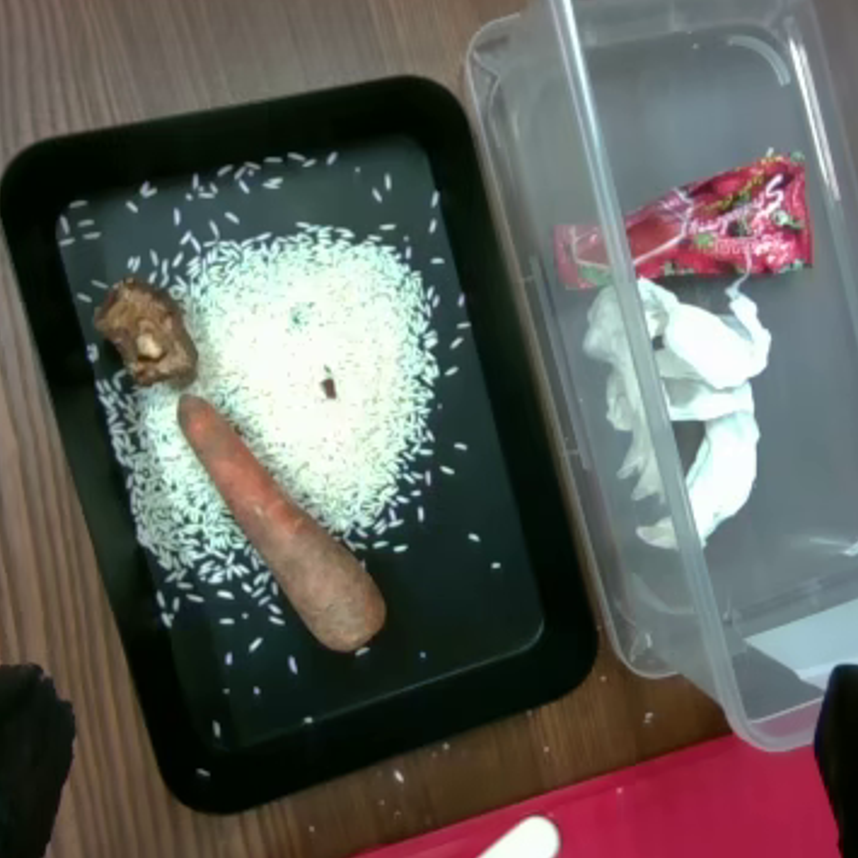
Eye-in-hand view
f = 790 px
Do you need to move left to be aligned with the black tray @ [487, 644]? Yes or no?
No.
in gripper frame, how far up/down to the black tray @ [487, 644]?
18.3cm down.
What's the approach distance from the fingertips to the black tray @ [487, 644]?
Roughly 21.9cm.
